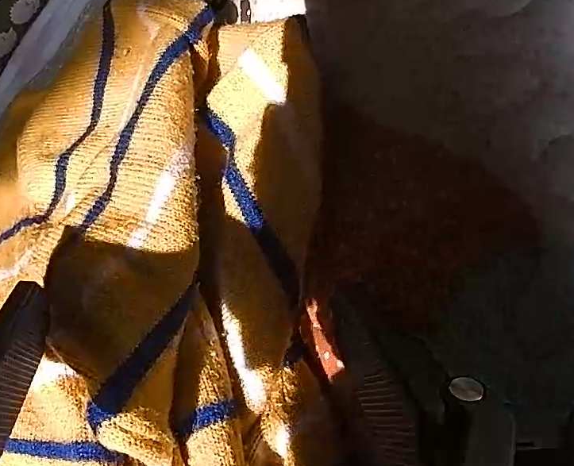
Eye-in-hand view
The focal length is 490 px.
How far are pixel (472,217) and pixel (345,252) from each other? [cm]
3.7 centimetres

Give me the depth of pixel (345,252). [cm]
13.4 centimetres

From pixel (52,40), how far is pixel (128,179)? [cm]
35.5 centimetres

How much distance lies between pixel (143,286) and pixel (548,379), point to point? [cm]
9.6 centimetres

How far does the camera sit from pixel (128,179)? [cm]
12.8 centimetres

